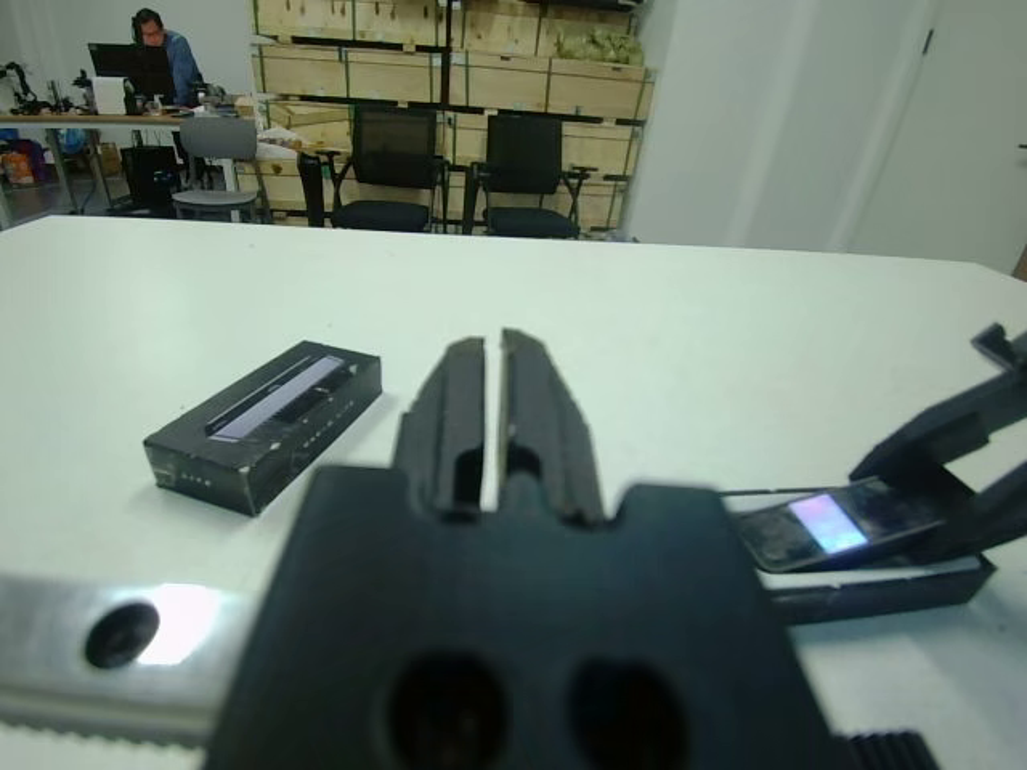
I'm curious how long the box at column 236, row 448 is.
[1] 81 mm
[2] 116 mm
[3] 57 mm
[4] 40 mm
[2]
